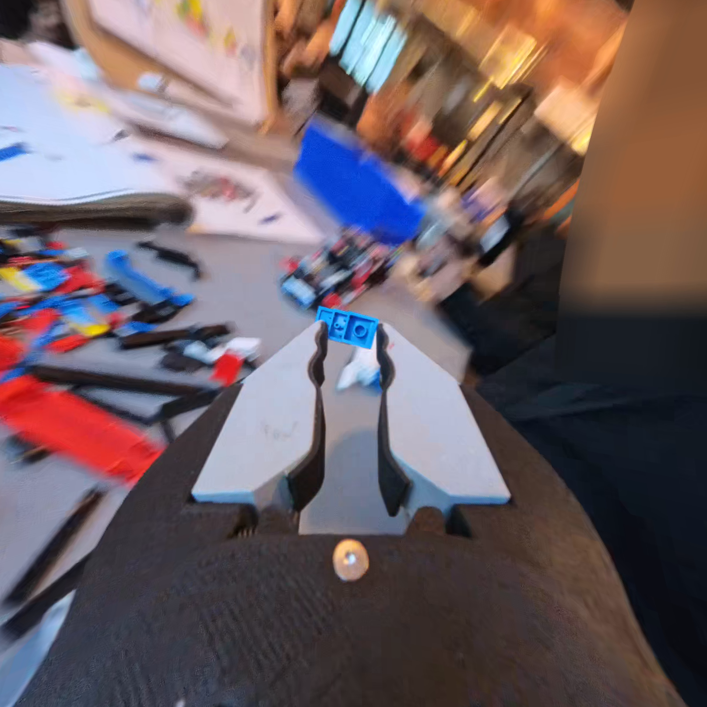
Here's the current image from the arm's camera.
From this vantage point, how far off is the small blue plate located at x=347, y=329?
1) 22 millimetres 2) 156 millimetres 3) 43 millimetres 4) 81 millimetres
2
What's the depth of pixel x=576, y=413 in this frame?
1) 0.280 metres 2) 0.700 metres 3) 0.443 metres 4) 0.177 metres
1
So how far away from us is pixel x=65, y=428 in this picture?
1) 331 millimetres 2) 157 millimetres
2
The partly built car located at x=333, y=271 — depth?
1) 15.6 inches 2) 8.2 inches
1
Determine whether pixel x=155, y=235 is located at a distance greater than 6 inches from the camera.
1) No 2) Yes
2
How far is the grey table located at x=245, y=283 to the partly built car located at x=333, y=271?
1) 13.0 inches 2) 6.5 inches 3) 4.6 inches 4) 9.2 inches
3
